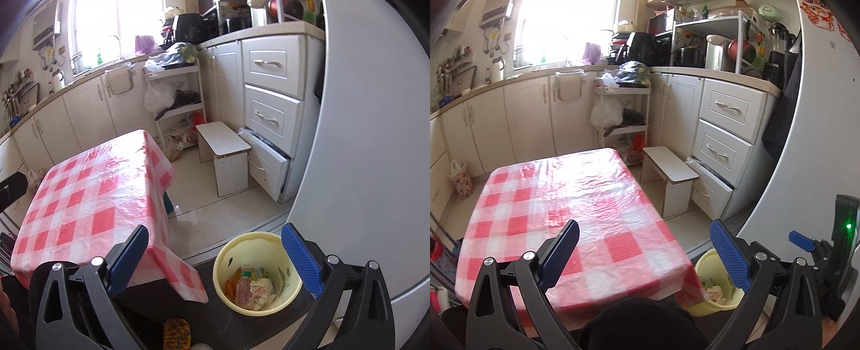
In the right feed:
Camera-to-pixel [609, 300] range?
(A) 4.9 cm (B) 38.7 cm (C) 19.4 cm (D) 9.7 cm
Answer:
C
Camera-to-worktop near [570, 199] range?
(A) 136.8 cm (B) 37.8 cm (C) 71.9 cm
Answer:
B
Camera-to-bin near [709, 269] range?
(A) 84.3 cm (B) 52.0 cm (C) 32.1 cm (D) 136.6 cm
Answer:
B
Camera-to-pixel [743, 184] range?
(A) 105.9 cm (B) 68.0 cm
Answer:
B
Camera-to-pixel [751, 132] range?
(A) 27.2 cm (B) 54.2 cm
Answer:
B
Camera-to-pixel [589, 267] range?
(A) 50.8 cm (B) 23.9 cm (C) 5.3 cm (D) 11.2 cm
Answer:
B
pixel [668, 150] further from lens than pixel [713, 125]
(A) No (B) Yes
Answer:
B
